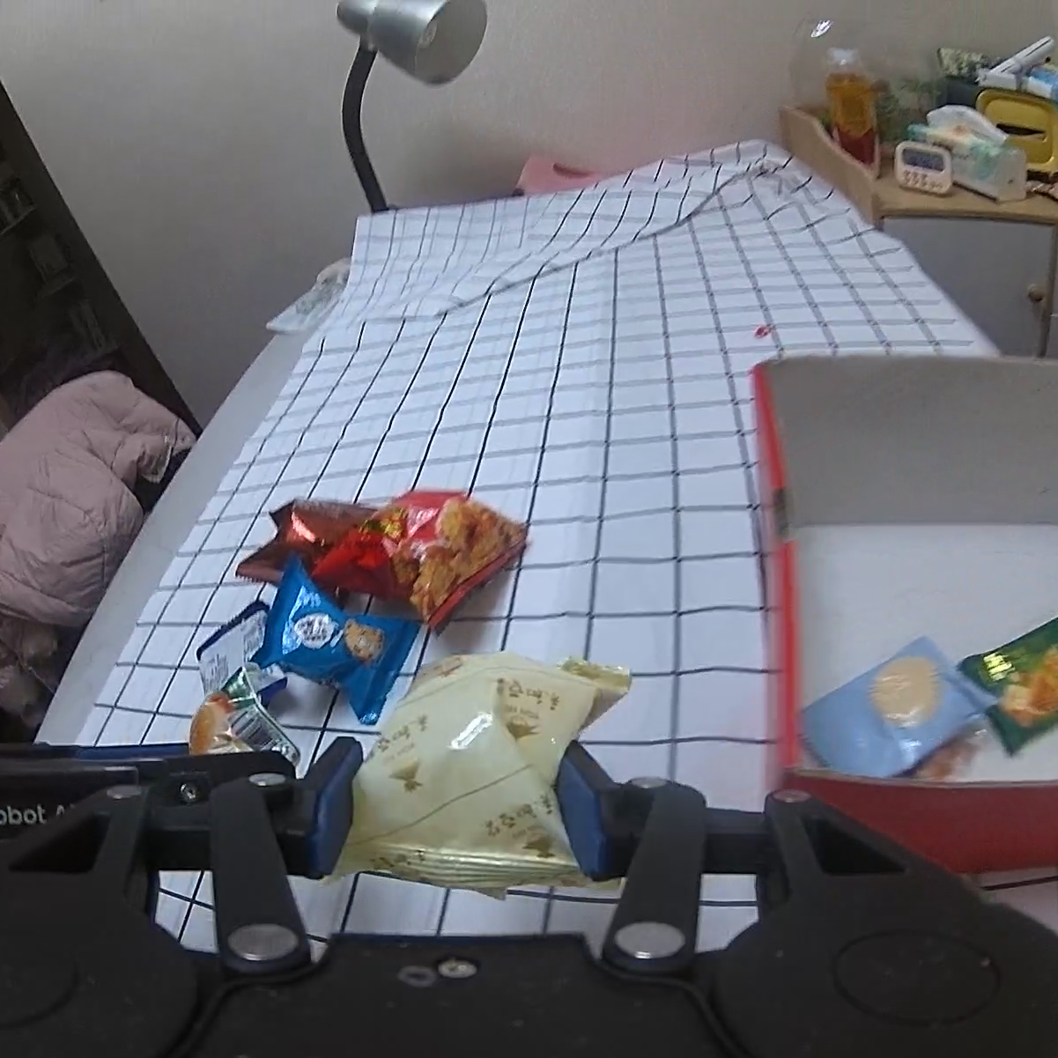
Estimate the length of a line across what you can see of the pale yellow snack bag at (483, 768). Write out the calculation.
True size ≈ 5.1 cm
Opposite edges: (459, 887), (507, 652)
Size in the image = √((507 - 459)² + (887 - 652)²) = 240 px
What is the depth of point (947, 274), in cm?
58.0
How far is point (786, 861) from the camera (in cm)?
6.9
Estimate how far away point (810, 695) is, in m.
0.280
